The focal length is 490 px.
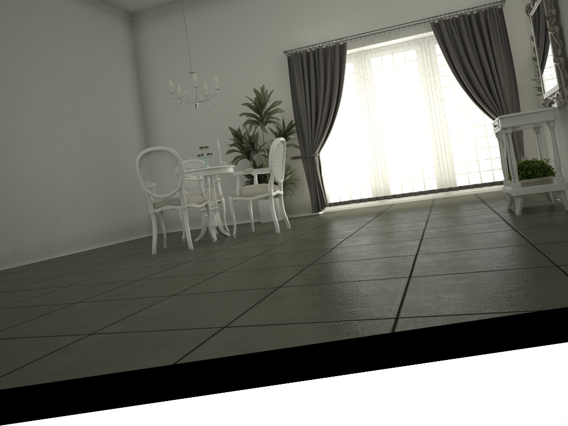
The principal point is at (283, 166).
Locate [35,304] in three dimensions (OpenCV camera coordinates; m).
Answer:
(-1.46, 0.81, 2.88)

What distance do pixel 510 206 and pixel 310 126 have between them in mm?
3727

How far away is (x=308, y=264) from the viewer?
2.91 metres

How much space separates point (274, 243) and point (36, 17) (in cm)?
497

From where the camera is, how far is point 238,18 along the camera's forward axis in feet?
27.3

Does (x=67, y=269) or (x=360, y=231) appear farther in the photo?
(x=67, y=269)

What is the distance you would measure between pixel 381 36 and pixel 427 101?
1240 millimetres

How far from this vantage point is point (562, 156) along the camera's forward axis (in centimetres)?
433

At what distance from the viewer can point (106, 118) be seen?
789cm

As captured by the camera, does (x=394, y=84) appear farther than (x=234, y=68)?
No

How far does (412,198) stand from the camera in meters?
7.66

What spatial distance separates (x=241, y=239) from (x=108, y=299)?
8.42 ft

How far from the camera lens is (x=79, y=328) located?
6.83ft

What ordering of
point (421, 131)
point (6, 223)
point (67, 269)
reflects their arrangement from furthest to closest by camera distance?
point (421, 131) > point (6, 223) > point (67, 269)

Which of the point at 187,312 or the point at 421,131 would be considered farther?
the point at 421,131

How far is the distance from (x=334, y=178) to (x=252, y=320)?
600cm

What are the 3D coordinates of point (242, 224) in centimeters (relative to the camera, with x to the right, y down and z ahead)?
(-68, 94, 801)

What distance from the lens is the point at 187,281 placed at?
2923mm

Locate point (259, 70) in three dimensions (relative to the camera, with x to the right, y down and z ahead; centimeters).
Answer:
(-41, -161, 819)

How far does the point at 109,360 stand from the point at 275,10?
7.30 m

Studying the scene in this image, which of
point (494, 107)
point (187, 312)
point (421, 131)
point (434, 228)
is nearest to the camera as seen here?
point (187, 312)

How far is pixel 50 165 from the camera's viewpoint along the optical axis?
662 centimetres

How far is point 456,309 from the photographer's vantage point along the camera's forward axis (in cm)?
158
